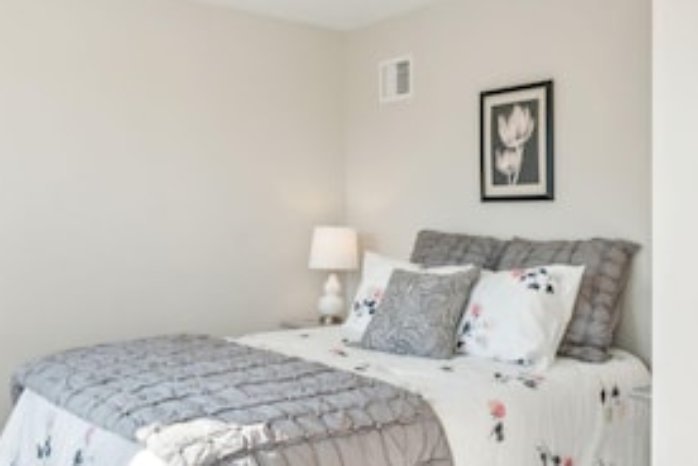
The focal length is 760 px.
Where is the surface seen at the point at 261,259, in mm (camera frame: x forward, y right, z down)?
(4511, -500, 150)

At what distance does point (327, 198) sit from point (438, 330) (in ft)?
6.16

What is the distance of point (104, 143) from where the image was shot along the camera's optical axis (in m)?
3.92

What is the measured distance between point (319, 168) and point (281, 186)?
30 centimetres

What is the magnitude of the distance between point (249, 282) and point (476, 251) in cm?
141

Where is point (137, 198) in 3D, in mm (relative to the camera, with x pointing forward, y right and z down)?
(4041, -1091, -183)

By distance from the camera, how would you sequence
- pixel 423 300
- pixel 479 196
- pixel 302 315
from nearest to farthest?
pixel 423 300 → pixel 479 196 → pixel 302 315

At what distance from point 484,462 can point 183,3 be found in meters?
2.95

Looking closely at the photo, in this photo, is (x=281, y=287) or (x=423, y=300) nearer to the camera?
(x=423, y=300)

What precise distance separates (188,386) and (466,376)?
97cm

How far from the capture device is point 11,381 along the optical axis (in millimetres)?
3443

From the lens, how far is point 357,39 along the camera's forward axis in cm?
478

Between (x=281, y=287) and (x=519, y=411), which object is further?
(x=281, y=287)

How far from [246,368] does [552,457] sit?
3.65ft

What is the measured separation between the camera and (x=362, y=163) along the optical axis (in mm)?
4743

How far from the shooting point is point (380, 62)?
15.0ft

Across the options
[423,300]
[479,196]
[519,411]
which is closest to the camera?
[519,411]

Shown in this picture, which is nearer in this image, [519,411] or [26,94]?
[519,411]

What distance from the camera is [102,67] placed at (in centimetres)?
390

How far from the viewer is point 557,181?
3578 millimetres

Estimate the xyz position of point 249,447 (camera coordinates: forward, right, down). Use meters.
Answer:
(1.97, -0.25, 0.54)

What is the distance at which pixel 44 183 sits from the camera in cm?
375

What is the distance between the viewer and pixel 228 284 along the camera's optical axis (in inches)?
173
